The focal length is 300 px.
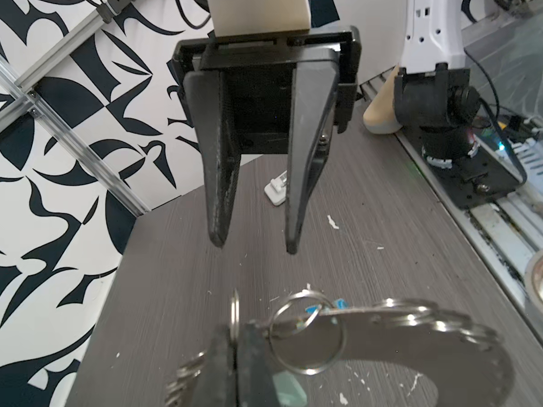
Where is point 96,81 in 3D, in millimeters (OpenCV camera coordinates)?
(-434, -284, 673)

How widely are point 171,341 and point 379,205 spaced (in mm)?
405

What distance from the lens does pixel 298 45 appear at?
0.16 meters

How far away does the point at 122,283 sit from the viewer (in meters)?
0.70

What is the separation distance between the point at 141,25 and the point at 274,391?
0.73 m

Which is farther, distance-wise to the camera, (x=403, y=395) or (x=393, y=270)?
(x=393, y=270)

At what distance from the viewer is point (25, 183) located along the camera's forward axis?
0.63 meters

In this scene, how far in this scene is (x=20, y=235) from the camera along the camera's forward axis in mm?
589

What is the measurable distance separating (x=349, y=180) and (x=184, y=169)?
494 mm

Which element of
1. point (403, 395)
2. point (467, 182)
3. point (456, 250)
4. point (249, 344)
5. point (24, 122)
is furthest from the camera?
point (24, 122)

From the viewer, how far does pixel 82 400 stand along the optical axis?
1.762ft

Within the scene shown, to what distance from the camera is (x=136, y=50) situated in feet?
2.08

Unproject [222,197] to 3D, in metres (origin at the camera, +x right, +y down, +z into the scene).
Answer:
(-0.024, -0.003, 0.140)

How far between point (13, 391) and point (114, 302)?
213 millimetres

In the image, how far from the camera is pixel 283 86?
0.16m

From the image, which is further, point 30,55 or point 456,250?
point 30,55

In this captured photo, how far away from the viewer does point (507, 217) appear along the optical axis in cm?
41.3

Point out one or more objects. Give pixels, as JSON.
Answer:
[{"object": "keys", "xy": [375, 334]}, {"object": "disc", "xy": [445, 334]}]
